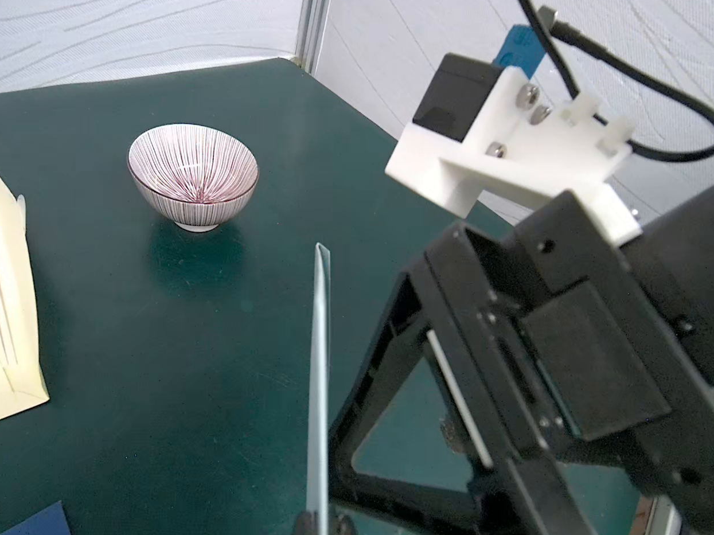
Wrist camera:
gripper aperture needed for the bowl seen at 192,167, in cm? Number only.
11
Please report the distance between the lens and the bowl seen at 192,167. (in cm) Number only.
39
